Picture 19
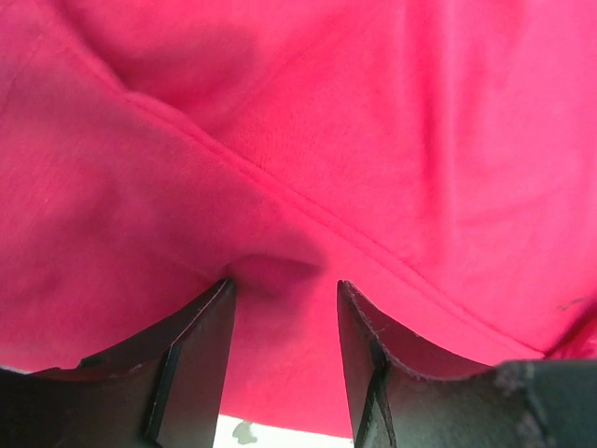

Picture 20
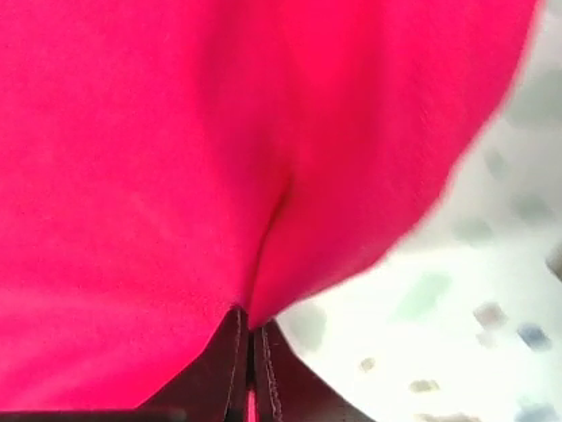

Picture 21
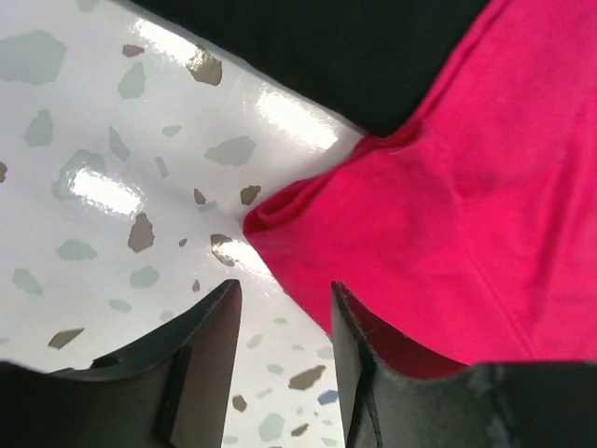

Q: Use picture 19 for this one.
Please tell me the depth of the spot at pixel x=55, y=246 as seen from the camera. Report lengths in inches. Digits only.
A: 4.6
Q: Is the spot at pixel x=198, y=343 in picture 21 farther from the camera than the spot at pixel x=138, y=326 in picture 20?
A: No.
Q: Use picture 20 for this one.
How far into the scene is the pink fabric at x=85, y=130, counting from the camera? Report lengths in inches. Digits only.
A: 5.2
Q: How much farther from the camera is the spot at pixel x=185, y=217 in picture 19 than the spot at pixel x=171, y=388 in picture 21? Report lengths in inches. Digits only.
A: 2.4
